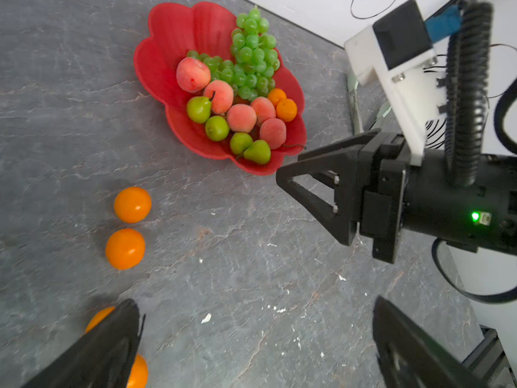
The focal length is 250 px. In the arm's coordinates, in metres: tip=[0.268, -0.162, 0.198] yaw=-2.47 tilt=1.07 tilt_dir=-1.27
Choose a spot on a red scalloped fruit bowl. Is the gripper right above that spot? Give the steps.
Red scalloped fruit bowl: pixel (172, 35)
Where the gripper would land: (146, 308)
Offset right in the image ≈ -0.032 m, ignoring height (the point only appears right of the landing spot because of the viewpoint)
Offset up in the image ≈ 0.301 m
Image right, in the arm's axes = (cos(yaw), sin(yaw)) = (cos(-2.47), sin(-2.47)) = (-0.783, -0.622)
Image up, in the arm's axes = (-sin(yaw), cos(yaw)) = (0.622, -0.783)
Move = offset right × image right + offset up × image up = -0.032 × (-0.783, -0.622) + 0.301 × (0.622, -0.783) = (0.212, -0.216) m
Goal = tip + move = (0.268, -0.162) + (0.212, -0.216) = (0.480, -0.378) m
Length of the move = √(0.212² + (-0.216)²) = 0.303 m
Lined up (within 0.02 m)? 0.303 ≥ 0.02, so no
